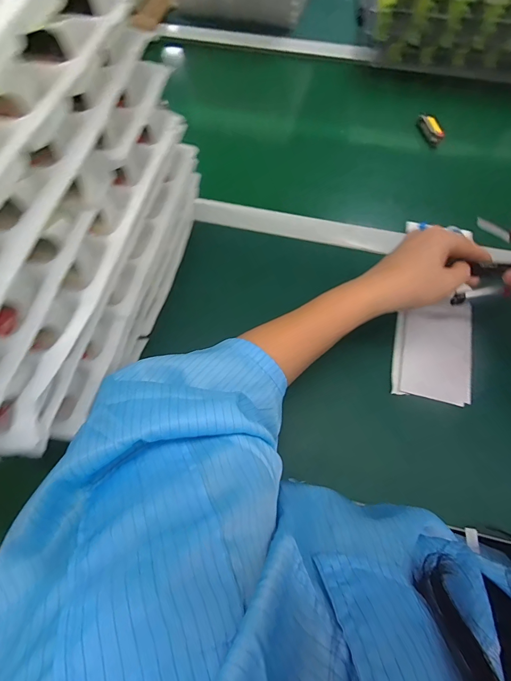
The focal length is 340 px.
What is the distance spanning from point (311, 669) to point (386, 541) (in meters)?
0.092

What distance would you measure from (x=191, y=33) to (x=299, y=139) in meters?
0.413

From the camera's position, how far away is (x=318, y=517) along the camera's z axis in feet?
0.735

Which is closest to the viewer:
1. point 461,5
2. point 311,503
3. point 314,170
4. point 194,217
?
point 311,503

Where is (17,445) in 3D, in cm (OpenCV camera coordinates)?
(-13.7, 6.0, 19.7)

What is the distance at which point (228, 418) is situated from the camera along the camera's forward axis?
0.212 metres

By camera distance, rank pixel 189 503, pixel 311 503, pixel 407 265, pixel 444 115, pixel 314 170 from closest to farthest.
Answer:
pixel 189 503
pixel 311 503
pixel 407 265
pixel 314 170
pixel 444 115

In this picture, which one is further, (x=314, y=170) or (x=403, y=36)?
(x=403, y=36)

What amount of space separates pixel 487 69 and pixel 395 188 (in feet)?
1.239

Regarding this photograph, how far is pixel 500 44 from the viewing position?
59.2cm

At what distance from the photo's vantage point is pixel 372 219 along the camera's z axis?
508 mm

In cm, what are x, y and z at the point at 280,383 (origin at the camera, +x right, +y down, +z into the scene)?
(2.1, 3.6, 28.7)

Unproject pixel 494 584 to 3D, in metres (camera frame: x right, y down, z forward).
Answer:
(0.160, 0.163, 0.229)

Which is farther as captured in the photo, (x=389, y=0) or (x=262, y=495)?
(x=389, y=0)

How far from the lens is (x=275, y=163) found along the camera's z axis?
1.764 feet

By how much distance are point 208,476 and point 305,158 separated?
488mm

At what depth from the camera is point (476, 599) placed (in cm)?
20.1

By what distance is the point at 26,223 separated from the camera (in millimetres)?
179

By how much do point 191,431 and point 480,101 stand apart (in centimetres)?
83.0

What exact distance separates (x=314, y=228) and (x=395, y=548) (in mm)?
382

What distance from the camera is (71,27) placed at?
0.195 m

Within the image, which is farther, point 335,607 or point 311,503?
point 311,503

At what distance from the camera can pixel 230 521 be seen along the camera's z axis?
17.0cm
